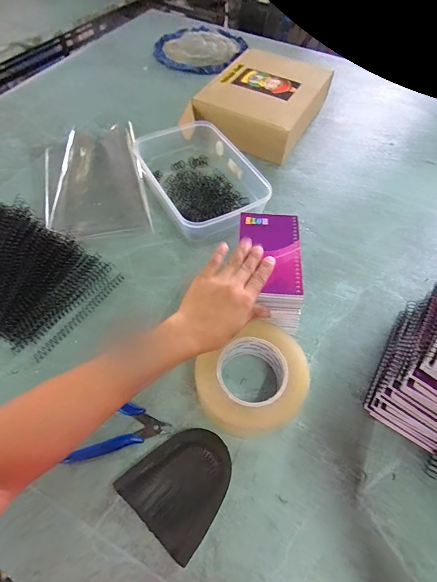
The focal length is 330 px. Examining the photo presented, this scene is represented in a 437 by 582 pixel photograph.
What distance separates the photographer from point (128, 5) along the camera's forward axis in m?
1.70

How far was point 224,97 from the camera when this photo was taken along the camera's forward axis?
2.191 ft

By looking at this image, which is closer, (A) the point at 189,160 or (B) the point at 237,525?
(B) the point at 237,525

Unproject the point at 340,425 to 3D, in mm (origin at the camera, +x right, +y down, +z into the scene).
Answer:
(146, 162, 399)

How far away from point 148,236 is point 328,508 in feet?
1.44

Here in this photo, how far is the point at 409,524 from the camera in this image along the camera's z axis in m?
0.35

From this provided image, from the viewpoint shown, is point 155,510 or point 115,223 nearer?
point 155,510

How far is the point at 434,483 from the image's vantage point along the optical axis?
368 mm

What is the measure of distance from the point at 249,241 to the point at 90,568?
15.02 inches

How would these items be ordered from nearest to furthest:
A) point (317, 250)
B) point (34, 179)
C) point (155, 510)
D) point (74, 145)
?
point (155, 510) < point (317, 250) < point (34, 179) < point (74, 145)

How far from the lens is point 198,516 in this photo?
0.33 m

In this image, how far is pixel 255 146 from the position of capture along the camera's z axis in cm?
66.4

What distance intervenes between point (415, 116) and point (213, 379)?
2.821 ft

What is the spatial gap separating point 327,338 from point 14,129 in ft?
2.42

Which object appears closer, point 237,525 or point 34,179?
point 237,525

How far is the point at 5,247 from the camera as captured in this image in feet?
1.45

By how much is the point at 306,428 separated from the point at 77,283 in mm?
369

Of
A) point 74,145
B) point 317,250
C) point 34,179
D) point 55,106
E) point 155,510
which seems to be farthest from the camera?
point 55,106

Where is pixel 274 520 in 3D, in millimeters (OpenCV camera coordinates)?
(58, 240, 347)

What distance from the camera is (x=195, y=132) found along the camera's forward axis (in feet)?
2.18

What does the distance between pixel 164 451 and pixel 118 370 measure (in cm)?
12.1

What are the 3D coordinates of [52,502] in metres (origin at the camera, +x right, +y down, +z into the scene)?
(-0.173, 0.221, 0.347)

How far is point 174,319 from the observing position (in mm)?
334
